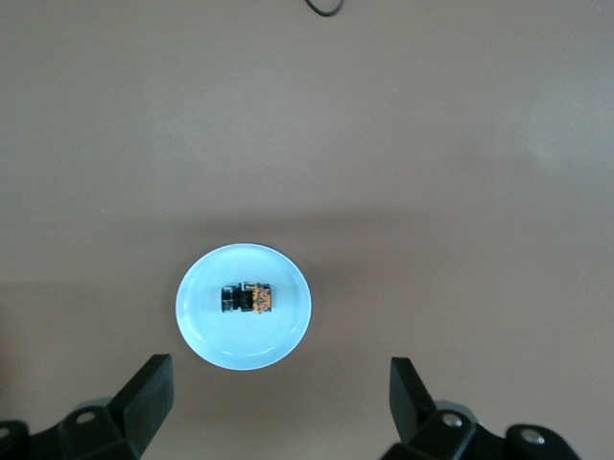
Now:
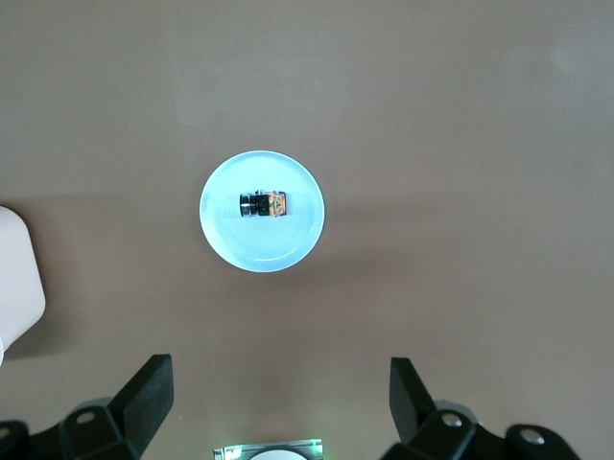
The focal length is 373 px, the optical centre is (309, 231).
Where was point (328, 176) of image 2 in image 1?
[316, 268]
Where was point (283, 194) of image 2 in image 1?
[268, 288]
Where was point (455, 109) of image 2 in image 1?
[444, 202]
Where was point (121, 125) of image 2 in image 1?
[92, 212]
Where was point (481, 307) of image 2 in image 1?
[469, 398]
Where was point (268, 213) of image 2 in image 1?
[251, 309]
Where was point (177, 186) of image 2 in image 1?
[152, 277]
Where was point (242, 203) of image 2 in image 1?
[223, 298]
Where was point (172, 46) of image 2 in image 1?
[153, 132]
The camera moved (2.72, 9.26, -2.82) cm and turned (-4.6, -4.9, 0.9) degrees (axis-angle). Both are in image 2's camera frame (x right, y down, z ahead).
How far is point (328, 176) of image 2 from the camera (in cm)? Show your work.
Same point in image 1: (316, 268)
Lens distortion: small
Without the rotation = (316, 268) rotated by (4.6, 4.9, -0.9) degrees = (348, 238)
Shift in y = 238 - 176 = 62 px
Pixels from centre = 238 - 231 = 7 px
Depth = (focal length × move down - pixels from centre × move ahead) / shift = (373 × 9.26 - 7 × (-2.82)) / 62 = (3453.98 - (-19.74)) / 62 = 3473.72 / 62 = 56.0 cm
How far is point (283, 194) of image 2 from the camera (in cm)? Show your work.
Same point in image 1: (268, 288)
Lens distortion: small
Without the rotation = (268, 288) rotated by (4.6, 4.9, -0.9) degrees = (301, 258)
Shift in y = 258 - 194 = 64 px
Pixels from centre = 258 - 231 = 27 px
Depth = (focal length × move down - pixels from centre × move ahead) / shift = (373 × 9.26 - 27 × (-2.82)) / 64 = (3453.98 - (-76.14)) / 64 = 3530.12 / 64 = 55.2 cm
